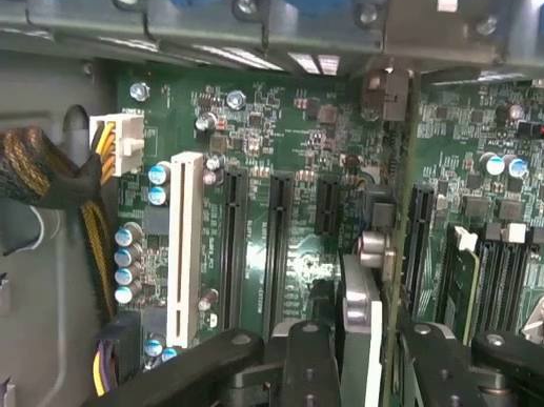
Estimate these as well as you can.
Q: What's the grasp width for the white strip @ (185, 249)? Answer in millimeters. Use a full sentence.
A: For the white strip @ (185, 249), the width is 14 mm.
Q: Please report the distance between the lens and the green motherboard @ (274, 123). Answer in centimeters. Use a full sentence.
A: The distance from the camera to the green motherboard @ (274, 123) is 18.2 cm.
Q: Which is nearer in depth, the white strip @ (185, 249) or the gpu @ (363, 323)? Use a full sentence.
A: In the comparison between the white strip @ (185, 249) and the gpu @ (363, 323), the closer to the camera is the gpu.
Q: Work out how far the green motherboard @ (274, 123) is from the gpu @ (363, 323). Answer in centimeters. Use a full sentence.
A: The estimated distance from the gpu @ (363, 323) to the green motherboard @ (274, 123) is 9.5 cm.
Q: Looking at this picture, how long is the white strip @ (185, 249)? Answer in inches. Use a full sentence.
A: The length of the white strip @ (185, 249) is about 3.4 in.
